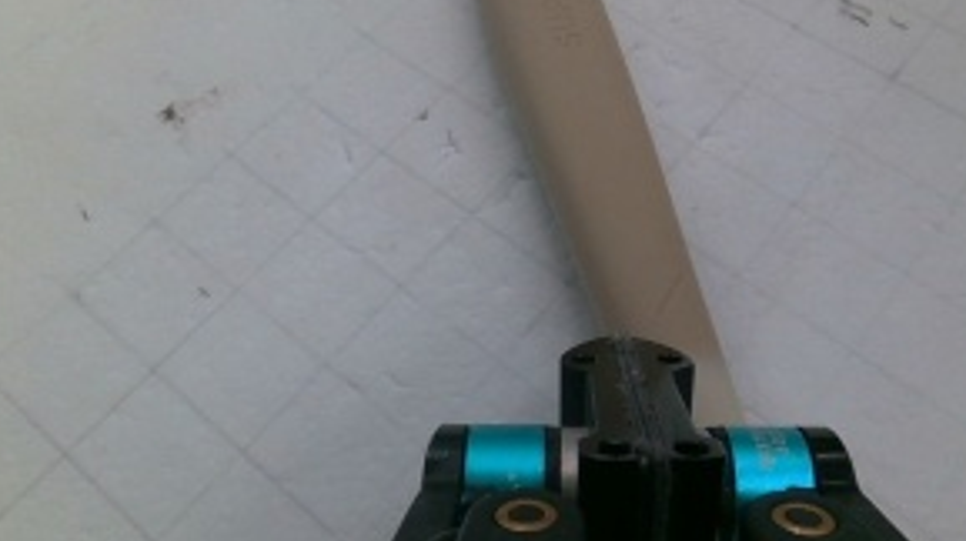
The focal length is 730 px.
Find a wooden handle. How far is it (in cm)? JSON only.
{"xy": [566, 75], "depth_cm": 13.7}
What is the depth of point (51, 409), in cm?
12.7
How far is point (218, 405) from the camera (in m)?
0.126
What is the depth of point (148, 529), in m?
0.119
